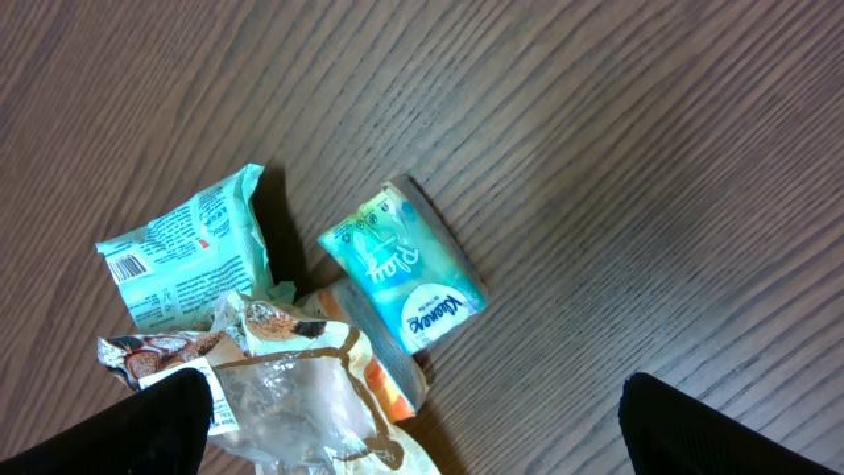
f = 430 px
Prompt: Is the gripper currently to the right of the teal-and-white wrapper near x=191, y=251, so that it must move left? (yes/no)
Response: Yes.

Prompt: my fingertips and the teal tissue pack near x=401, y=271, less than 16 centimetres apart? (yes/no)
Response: Yes.

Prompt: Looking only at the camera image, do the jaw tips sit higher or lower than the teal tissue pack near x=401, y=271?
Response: Lower.

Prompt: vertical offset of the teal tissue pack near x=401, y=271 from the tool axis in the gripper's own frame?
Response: Down by 2.6 centimetres.

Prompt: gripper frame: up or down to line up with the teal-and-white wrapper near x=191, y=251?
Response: Down.

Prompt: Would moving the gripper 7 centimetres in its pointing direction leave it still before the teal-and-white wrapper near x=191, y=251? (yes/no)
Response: Yes.

